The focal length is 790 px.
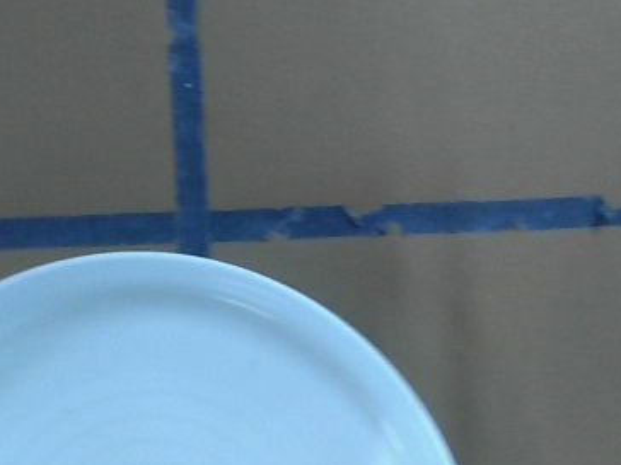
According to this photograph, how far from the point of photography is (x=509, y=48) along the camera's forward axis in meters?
0.247

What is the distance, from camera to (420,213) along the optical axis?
0.245m

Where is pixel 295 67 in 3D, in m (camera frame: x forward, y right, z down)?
(0.247, -0.005, -0.052)

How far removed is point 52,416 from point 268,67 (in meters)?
0.125

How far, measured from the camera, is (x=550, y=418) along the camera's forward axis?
24.3 centimetres

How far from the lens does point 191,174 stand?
24.7 centimetres

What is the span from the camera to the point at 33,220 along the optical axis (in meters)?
0.247

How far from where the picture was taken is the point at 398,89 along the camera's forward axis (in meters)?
0.246

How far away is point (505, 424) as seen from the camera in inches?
9.58

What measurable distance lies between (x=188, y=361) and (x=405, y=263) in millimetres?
73

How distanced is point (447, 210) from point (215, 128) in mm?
77

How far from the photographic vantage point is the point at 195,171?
247 millimetres

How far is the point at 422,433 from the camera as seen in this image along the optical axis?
22.6cm

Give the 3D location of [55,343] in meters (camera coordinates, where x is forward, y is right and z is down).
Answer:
(0.239, -0.076, 0.033)

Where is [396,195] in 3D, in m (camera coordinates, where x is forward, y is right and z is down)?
(0.246, 0.027, -0.012)

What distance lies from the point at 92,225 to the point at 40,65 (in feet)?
0.175

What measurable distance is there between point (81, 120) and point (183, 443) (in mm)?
105

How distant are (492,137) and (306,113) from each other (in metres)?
0.059
